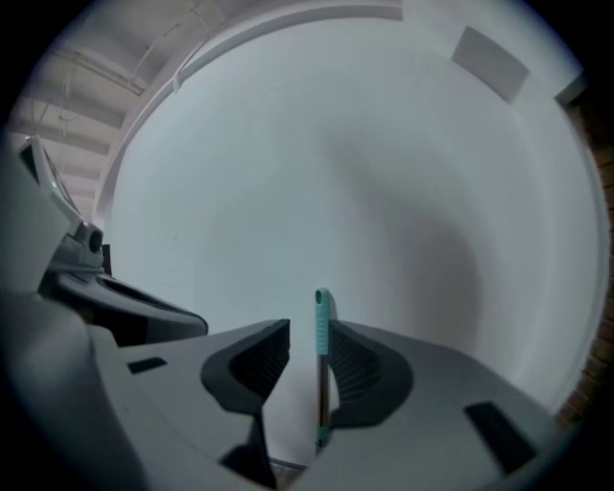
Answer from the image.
[request] distance from the mop handle at (x=321, y=326) to point (x=414, y=127)?
(A) 371 mm (B) 175 mm
[reply] (A) 371 mm
[request] What is the depth value of point (x=217, y=316)?
(A) 132 mm (B) 269 mm (C) 550 mm
[reply] (B) 269 mm
[request] What's the camera's distance to point (x=276, y=151)?
(A) 236 mm (B) 415 mm
[reply] (A) 236 mm
[request] How far away does the mop handle at (x=321, y=326) sit from the point where this was shot?
(A) 198 mm (B) 379 mm
[reply] (A) 198 mm
[request] What's the range from the camera to point (x=390, y=164)?
(A) 343 mm (B) 191 mm
[reply] (B) 191 mm
[request] depth from camera for point (x=203, y=225)
(A) 276 mm (B) 517 mm
[reply] (A) 276 mm
[request] how far away is point (x=261, y=138) from point (x=390, y=164)
(A) 770 mm (B) 434 mm (C) 138 mm (D) 245 mm
[reply] (D) 245 mm
[request] does point (x=261, y=138) sit further than 100 mm away from the lens
(A) No (B) Yes
[reply] (B) Yes
